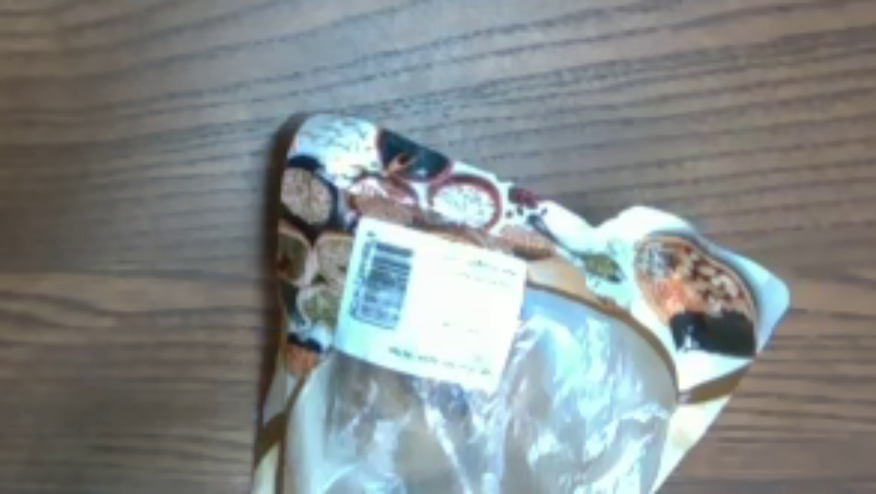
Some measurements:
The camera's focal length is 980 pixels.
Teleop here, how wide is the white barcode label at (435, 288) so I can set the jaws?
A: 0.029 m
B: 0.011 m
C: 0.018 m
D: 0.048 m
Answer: D
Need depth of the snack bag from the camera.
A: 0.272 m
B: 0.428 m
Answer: A
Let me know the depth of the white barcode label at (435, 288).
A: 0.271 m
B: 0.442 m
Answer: A
